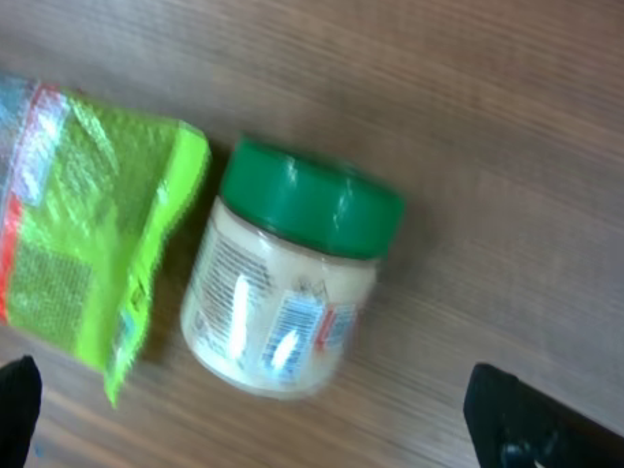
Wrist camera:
The green packet is at a depth of 20 cm.
Looking down the gripper's axis, the fingertips are behind the jar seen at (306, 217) by 6 cm.
For the fingers to line up with the green packet, the hand should shift 10 cm to the left.
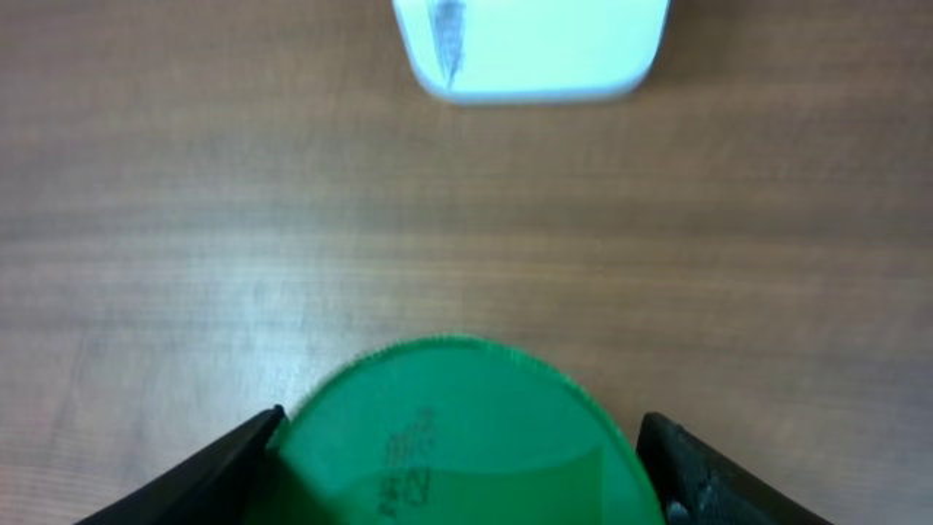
The green packet is at a depth of 7 cm.
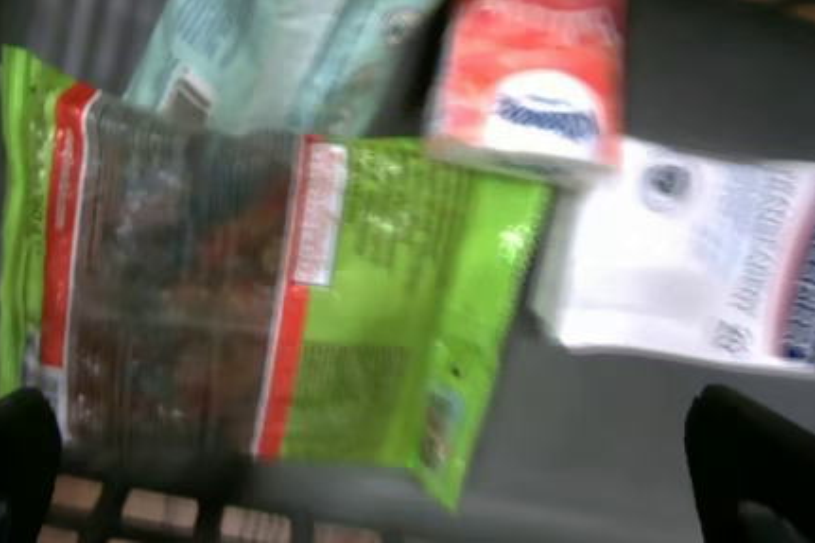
The basket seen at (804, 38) is at a depth of 22 cm.
